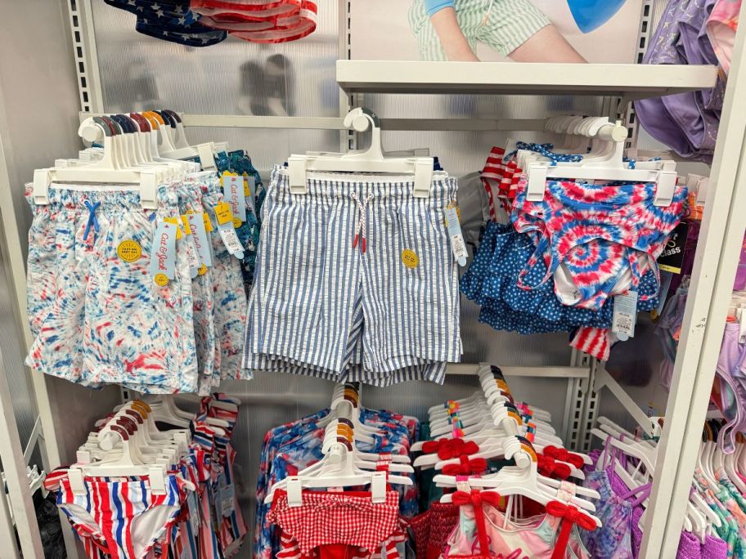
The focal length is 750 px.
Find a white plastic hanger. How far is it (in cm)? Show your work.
Location: (518, 486)
Opposite edges: (433, 478), (598, 496)
Size in pixels = sqrt((598 - 433)^2 + (496 - 478)^2) = 166 px
Physical size: about 28.6 cm
Distance from the camera = focal length * physical size / size in pixels = 750 * 28.6 / 166 = 129.2 cm
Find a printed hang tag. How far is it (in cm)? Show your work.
Location: (164, 253)
Opposite edges: (160, 285), (167, 221)
Size in pixels = sqrt((167 - 160)^2 + (285 - 221)^2) = 64 px
Physical size: about 10.4 cm
Distance from the camera = focal length * physical size / size in pixels = 750 * 10.4 / 64 = 121.9 cm
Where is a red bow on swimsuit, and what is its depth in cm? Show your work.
Location: (450, 448)
Opposite edges: (422, 448), (478, 448)
Size in pixels = 478 - 422 = 56 px
Physical size: about 10.3 cm
Distance from the camera = focal length * physical size / size in pixels = 750 * 10.3 / 56 = 137.9 cm
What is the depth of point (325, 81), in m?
1.588
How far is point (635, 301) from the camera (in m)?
1.258
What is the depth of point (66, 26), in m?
1.469
